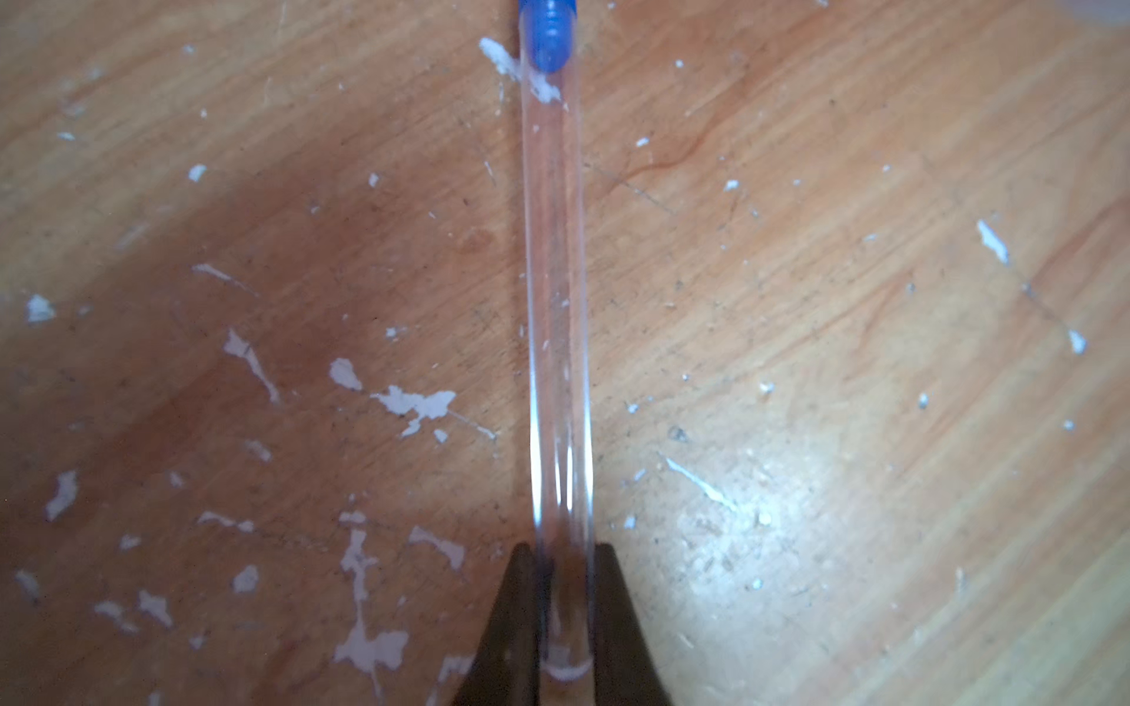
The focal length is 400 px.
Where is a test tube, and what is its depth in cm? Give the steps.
Location: (551, 92)
Endpoints: (530, 352), (587, 350)
Apparent size = sqrt((587 - 530)^2 + (352 - 350)^2) = 57 px
True size: about 1.5 cm
Distance from the camera = focal length * true size / apparent size = 400 * 1.5 / 57 = 10.5 cm
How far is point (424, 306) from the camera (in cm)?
10.4
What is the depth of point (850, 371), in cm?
10.6
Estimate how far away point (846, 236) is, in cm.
11.0
